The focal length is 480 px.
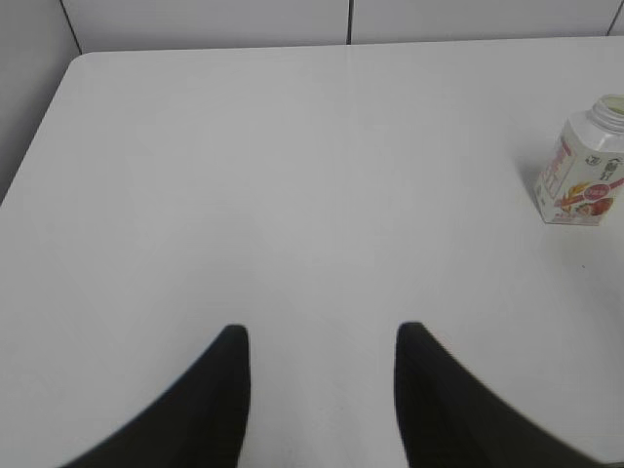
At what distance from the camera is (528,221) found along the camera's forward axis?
1.468ft

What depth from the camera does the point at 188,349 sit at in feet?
1.246

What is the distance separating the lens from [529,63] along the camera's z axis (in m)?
0.620

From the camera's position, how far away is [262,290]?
41.3 centimetres

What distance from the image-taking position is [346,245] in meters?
0.441

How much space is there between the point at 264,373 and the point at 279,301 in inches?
2.48

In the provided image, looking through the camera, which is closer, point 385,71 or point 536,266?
point 536,266

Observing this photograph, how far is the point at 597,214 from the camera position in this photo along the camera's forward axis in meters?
0.426

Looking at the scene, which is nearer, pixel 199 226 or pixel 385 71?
pixel 199 226

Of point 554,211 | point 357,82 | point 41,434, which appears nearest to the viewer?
point 41,434

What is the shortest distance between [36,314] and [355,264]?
27.5 centimetres

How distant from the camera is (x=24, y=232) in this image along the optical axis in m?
0.474

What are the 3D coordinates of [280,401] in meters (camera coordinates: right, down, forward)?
(-0.023, 0.133, 0.349)

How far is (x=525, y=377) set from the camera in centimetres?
35.1

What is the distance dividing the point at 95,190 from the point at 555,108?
20.43 inches

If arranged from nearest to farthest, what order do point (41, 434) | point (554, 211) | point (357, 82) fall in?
point (41, 434) < point (554, 211) < point (357, 82)

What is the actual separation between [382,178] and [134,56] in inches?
16.82

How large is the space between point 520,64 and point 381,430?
49.8cm

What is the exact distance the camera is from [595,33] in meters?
0.685

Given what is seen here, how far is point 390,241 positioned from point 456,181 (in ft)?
0.345

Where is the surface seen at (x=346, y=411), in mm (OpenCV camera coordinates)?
(24, 137, 342)

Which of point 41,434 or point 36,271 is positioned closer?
point 41,434

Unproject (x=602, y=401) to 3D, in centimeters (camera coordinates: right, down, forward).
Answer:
(20.2, 12.8, 33.7)
